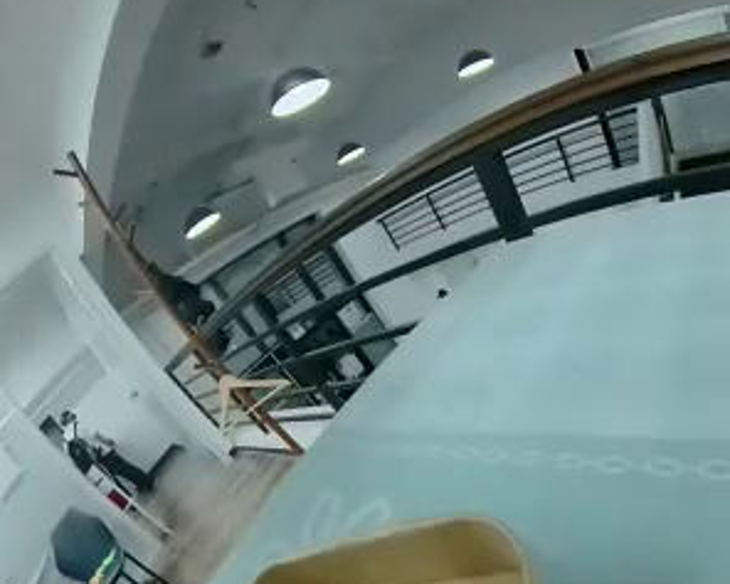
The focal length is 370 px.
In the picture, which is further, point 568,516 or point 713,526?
point 568,516

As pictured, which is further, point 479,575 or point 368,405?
point 368,405

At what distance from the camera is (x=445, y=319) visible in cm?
51.8

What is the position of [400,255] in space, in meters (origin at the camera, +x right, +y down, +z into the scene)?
(0.738, -0.797, 8.530)

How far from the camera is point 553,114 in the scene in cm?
65.6

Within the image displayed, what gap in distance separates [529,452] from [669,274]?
23.6 centimetres

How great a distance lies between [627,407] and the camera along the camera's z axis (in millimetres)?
176

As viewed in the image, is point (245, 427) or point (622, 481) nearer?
point (622, 481)

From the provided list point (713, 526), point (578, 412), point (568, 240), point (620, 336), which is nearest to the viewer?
point (713, 526)

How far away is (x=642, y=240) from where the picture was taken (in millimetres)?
389

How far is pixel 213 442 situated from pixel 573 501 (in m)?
3.755

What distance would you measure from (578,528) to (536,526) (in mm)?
24

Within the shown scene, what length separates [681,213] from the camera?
1.326 ft

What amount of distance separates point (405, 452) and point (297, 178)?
675.6 cm

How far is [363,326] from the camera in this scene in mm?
8065

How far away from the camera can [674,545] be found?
89 mm

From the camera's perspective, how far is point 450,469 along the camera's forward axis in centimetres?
23.2

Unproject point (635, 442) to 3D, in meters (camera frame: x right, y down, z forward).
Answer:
(0.138, 0.074, 0.150)

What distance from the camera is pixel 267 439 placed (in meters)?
2.876

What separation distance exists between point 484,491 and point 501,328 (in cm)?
21.7

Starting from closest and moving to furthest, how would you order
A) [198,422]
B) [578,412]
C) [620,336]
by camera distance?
1. [578,412]
2. [620,336]
3. [198,422]

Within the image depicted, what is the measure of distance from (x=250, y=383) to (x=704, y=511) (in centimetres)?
143.9

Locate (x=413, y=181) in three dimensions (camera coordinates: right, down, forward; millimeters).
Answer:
(102, -265, 945)
